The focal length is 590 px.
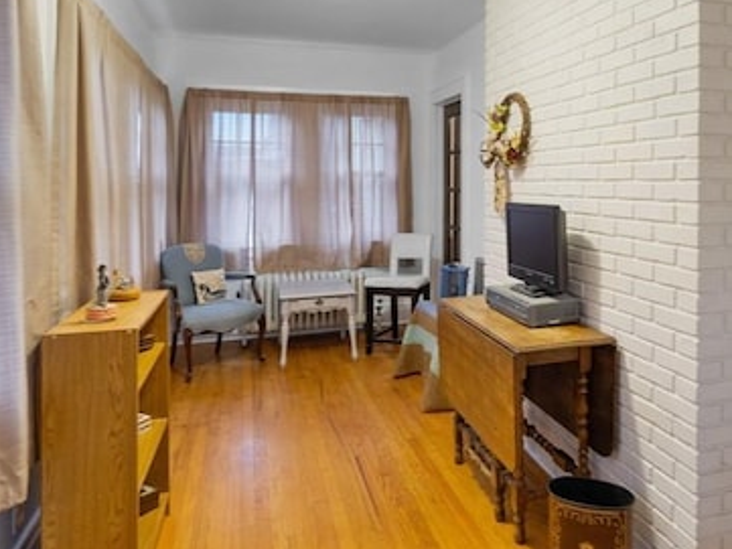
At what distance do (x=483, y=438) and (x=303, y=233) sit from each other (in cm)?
320

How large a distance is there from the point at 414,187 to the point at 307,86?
132cm

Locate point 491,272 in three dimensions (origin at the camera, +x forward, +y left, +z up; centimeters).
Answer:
(324, -72, 1)

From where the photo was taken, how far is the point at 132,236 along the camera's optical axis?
3.54m

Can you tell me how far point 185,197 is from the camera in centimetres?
508

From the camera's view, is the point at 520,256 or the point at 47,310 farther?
the point at 520,256

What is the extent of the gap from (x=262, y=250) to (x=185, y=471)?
245 cm

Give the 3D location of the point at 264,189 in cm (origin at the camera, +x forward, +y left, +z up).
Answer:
(519, 83, 75)

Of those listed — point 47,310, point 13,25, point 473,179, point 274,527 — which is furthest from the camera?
point 473,179

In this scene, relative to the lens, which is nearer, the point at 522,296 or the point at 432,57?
the point at 522,296

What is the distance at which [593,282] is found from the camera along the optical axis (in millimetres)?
2260

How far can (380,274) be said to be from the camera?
5343 millimetres

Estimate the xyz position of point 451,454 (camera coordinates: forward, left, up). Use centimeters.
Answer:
(303, -45, -90)

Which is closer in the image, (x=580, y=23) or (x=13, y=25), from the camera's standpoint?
(x=13, y=25)

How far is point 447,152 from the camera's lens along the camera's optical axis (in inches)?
205

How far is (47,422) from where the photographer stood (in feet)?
6.47

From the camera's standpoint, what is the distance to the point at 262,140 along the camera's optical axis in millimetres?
5121

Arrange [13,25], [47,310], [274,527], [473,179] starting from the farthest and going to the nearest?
[473,179] > [274,527] > [47,310] > [13,25]

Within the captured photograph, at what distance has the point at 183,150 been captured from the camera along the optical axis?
505 cm

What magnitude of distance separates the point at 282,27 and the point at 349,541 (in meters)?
3.68

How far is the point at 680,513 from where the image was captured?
6.10 feet

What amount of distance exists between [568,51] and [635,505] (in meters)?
1.82

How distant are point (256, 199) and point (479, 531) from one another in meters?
3.53
